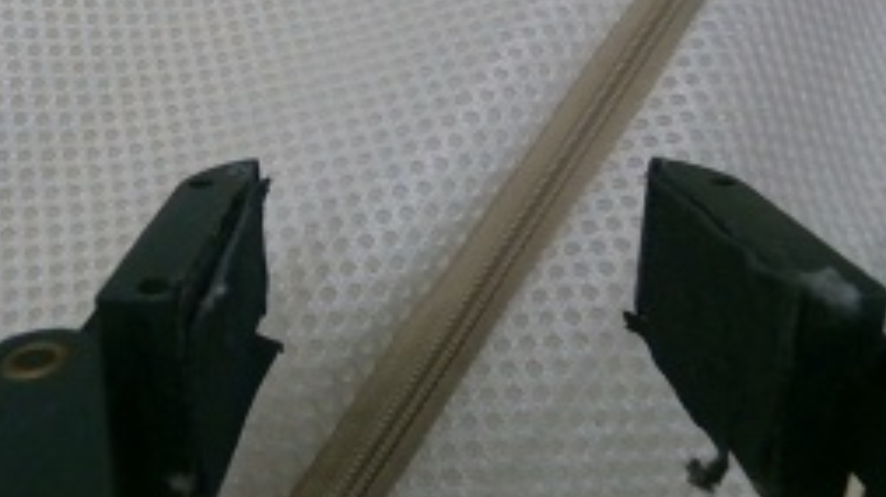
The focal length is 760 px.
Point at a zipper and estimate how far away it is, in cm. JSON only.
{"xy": [348, 481], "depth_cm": 11.4}
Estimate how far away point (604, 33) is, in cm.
17.1
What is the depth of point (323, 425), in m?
0.112
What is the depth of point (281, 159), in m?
0.148
